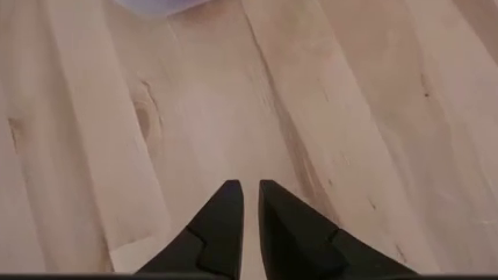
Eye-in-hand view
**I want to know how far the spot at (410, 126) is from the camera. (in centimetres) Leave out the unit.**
23.3

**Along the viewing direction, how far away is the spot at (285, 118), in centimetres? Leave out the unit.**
24.1

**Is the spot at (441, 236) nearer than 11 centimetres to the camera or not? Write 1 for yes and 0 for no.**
0

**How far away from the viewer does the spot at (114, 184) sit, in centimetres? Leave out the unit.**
24.7

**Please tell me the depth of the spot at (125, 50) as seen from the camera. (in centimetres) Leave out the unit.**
25.7

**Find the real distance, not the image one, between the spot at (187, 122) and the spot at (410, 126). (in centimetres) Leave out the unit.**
13.8

